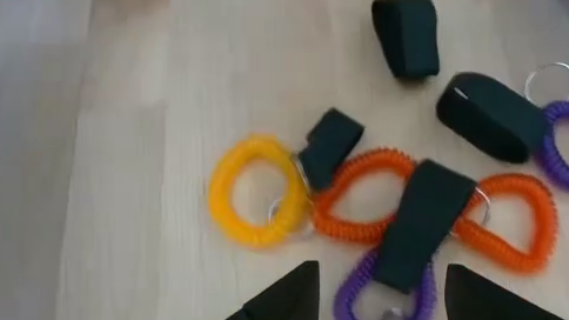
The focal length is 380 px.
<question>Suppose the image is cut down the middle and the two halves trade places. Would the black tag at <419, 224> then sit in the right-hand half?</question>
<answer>no</answer>
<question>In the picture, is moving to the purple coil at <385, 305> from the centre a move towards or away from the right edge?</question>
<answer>towards</answer>
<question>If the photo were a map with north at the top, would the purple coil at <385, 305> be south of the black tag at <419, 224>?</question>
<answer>yes</answer>
